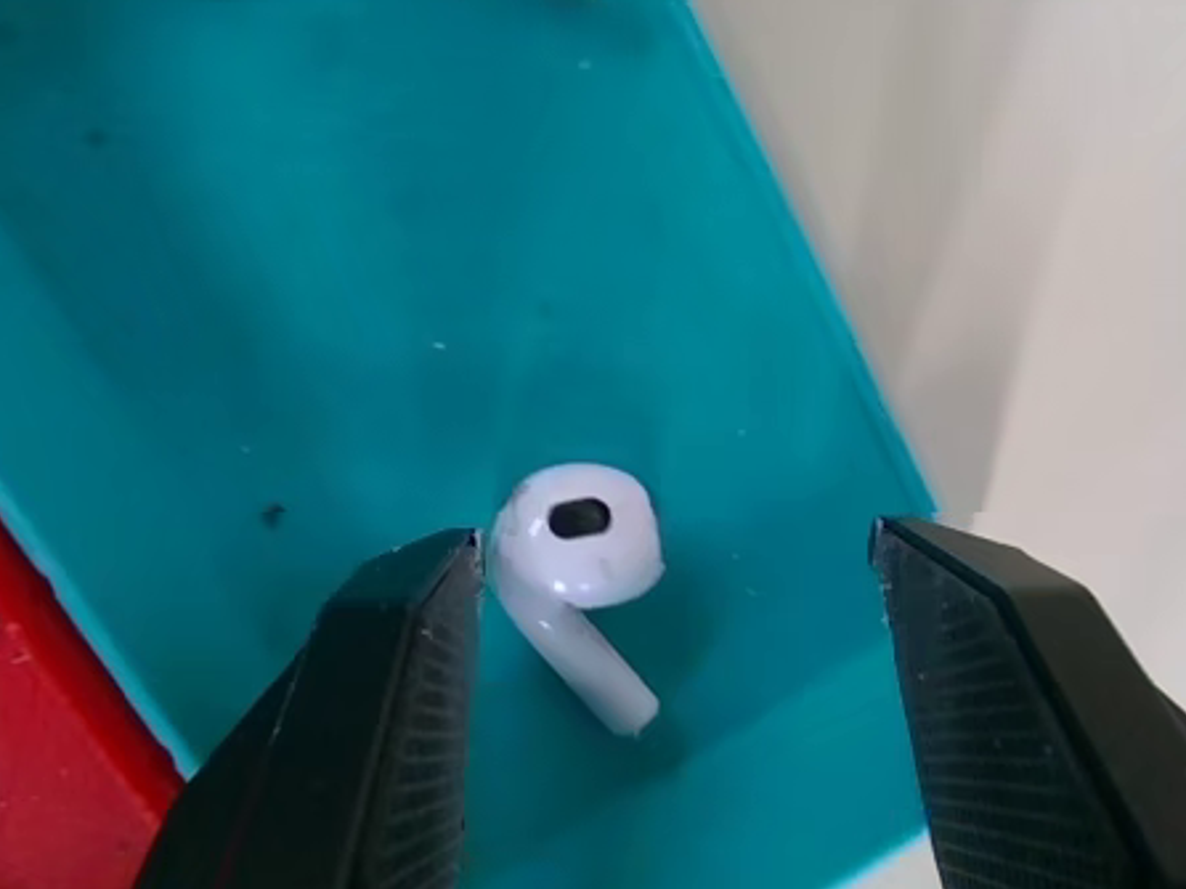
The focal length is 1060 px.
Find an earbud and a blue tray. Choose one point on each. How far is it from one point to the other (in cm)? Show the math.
Earbud: pixel (574, 579), depth ≈ 10.6 cm
Blue tray: pixel (319, 232), depth ≈ 10.6 cm
Offset across the image ≈ 4.4 cm
Depth offset = 10.6 − 10.6 = 0.0 cm
Straight-line distance = √(offset across the image² + depth offset²) = √(4.4² + 0.0²) = 4.4 cm
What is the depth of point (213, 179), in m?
0.103
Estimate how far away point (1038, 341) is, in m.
0.131
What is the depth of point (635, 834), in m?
0.111
